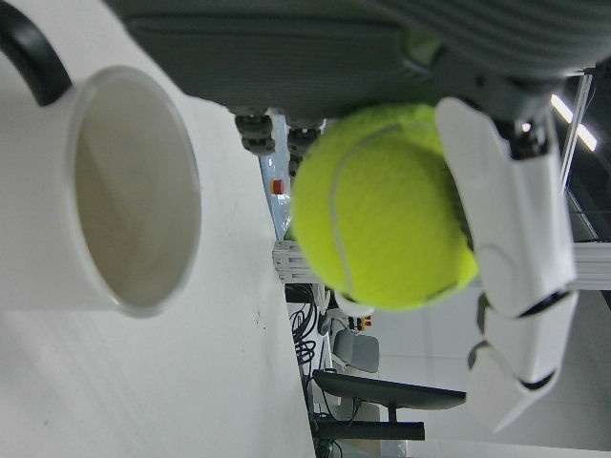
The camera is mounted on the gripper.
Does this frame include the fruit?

no

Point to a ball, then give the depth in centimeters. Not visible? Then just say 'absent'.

382,210, 10.0 cm

